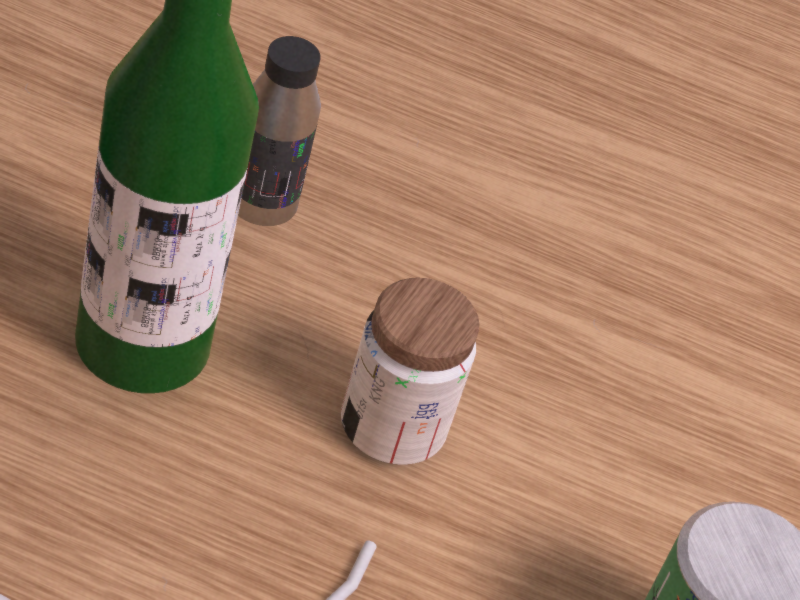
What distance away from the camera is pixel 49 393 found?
1.089 m

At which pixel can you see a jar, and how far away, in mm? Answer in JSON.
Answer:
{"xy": [410, 371], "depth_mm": 1045}

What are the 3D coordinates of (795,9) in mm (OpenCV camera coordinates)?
(288, -211, 1458)

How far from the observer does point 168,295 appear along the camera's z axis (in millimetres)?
1044

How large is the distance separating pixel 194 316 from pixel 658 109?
1.393 ft

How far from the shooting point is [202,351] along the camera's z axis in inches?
43.43

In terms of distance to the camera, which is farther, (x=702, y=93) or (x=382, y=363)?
(x=702, y=93)

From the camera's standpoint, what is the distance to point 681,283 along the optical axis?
1244mm

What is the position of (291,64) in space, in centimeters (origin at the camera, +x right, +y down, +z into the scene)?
(-6.1, -13.2, 112.6)

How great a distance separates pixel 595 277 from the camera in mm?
1232

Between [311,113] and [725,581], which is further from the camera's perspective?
[311,113]

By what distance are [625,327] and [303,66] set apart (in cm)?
25.5

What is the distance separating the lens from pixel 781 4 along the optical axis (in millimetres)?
1458

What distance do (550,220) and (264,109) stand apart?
215 millimetres

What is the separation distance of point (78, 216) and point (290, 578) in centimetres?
27.3

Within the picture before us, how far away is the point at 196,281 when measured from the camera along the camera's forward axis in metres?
1.044

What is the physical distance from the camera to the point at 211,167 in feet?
3.218

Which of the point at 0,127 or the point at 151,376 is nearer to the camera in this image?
the point at 151,376
